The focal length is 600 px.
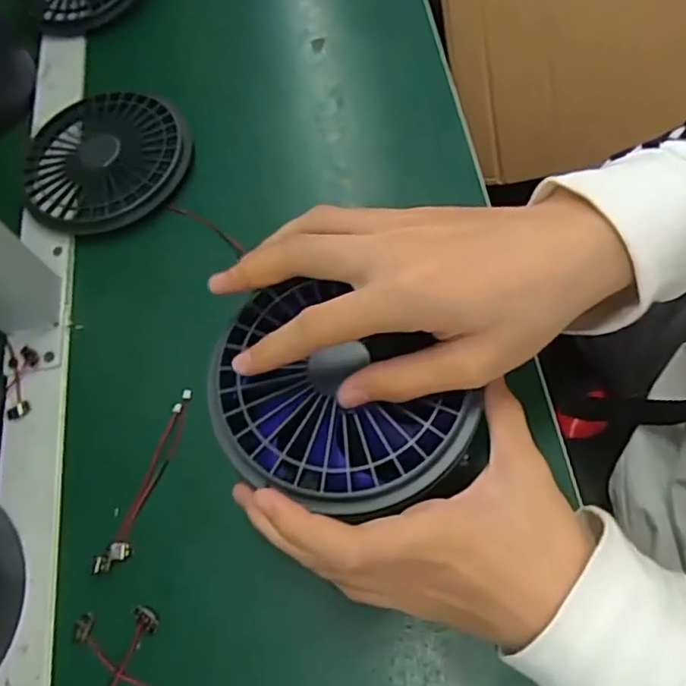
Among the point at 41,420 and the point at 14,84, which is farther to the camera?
the point at 14,84

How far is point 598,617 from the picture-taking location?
0.254m

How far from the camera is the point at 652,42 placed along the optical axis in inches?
23.26

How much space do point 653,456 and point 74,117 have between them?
1.709ft

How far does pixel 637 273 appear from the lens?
0.259m

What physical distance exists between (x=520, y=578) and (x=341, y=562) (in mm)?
79

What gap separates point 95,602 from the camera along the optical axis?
330 millimetres

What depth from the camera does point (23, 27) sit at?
1.691 ft

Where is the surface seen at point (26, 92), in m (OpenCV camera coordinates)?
(-0.275, -0.219, 0.520)

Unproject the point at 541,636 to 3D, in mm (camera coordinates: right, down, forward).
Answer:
(85, 126, 256)

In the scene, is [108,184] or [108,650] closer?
[108,650]

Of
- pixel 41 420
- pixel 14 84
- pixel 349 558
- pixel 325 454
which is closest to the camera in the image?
pixel 349 558

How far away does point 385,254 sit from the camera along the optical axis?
0.844ft

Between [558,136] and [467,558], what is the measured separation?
1.799 ft

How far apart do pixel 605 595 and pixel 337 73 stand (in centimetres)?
40.3

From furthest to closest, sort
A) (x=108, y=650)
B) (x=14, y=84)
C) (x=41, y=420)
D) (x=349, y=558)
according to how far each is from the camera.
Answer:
(x=14, y=84) > (x=41, y=420) > (x=108, y=650) > (x=349, y=558)

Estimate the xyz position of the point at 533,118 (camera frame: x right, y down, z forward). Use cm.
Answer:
(20.9, -24.5, 65.3)

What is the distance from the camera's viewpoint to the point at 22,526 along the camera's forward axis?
0.354 m

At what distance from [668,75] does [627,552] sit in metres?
0.543

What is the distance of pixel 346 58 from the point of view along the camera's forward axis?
491 millimetres

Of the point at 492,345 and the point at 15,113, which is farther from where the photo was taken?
the point at 15,113

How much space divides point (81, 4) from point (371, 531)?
1.719 feet

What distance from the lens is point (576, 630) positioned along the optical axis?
0.252m
